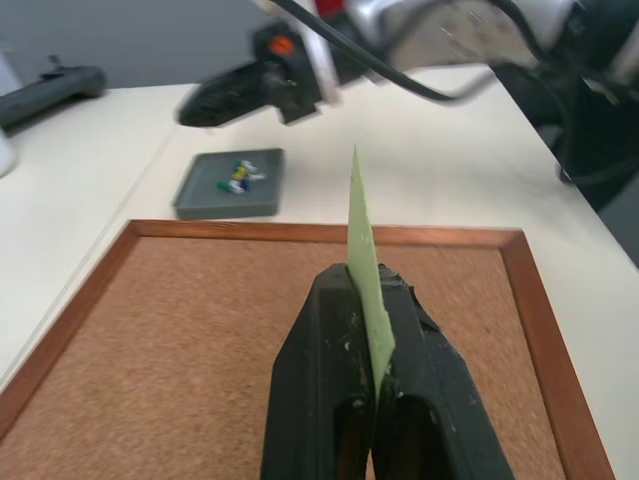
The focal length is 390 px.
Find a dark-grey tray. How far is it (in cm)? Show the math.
Pixel: (201, 205)
Edges: (180, 188), (281, 182)
Span in pixels = √((281 − 180)² + (188 − 182)²) = 101 px
Actual span ≈ 9.0 cm
Distance = focal length × actual span ÷ span in pixels = 390 × 9.0 ÷ 101 = 34.8 cm
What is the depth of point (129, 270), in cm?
27.1
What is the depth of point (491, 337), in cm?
20.8
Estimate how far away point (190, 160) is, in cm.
40.7
